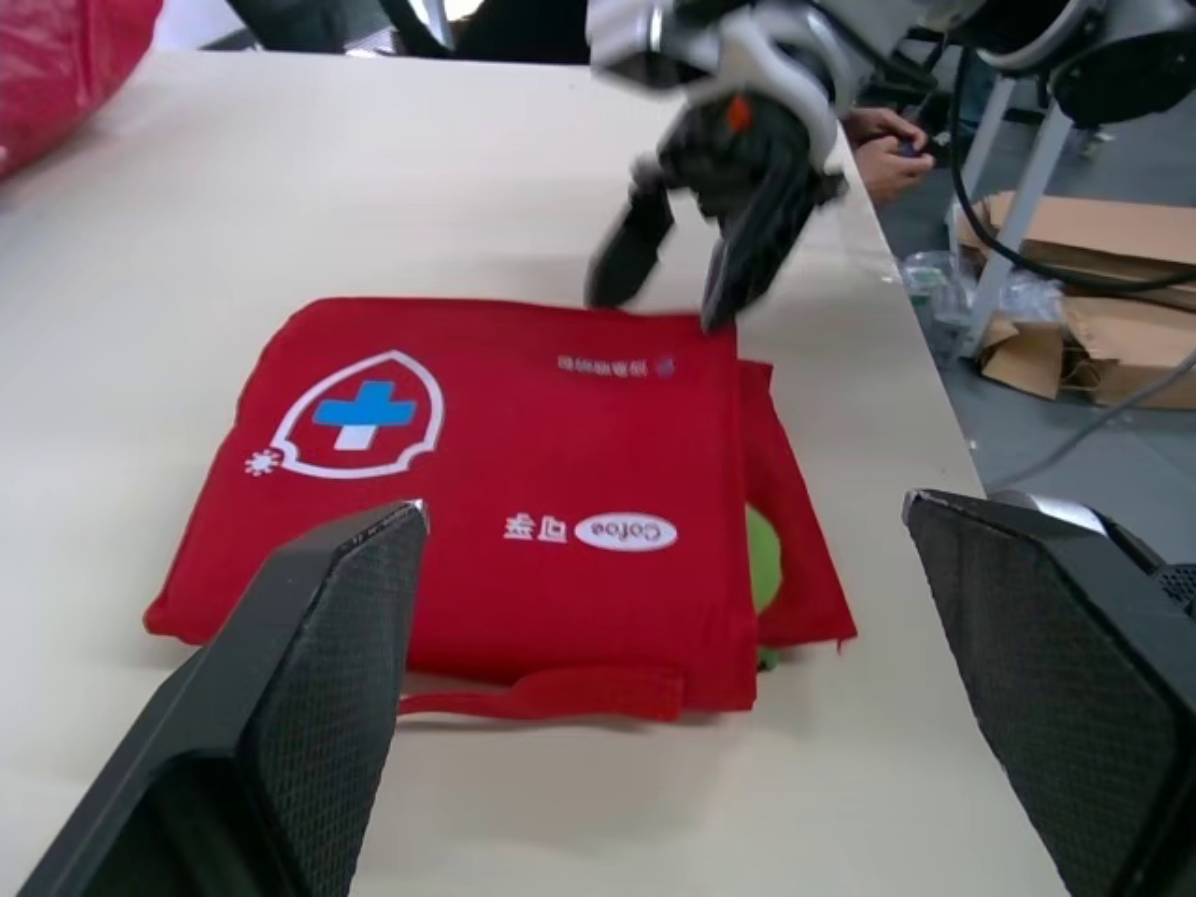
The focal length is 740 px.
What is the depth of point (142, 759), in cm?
5.6
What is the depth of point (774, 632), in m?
0.228
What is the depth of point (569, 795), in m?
0.204
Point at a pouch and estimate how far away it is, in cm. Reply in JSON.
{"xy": [507, 469], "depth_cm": 22.9}
